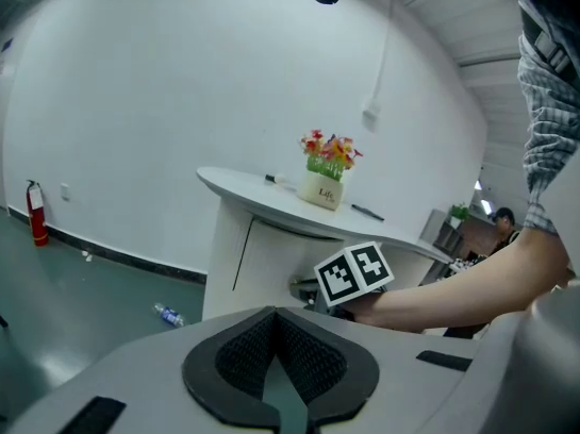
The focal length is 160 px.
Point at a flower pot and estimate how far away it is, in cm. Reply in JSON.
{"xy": [322, 190], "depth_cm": 38.7}
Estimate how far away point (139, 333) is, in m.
0.545
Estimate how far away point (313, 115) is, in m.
0.691
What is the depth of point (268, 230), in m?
0.326
